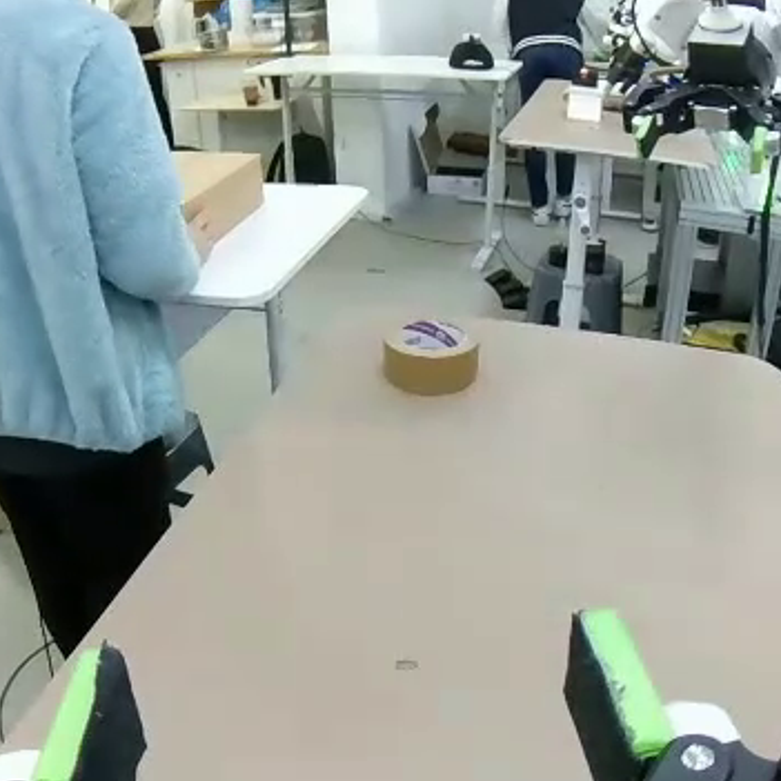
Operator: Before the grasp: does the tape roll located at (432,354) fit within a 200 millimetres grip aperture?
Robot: Yep
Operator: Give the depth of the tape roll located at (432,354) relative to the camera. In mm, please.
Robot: 854 millimetres
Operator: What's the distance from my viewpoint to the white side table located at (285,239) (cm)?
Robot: 136.9 centimetres
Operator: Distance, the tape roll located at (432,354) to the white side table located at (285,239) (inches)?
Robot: 23.2 inches
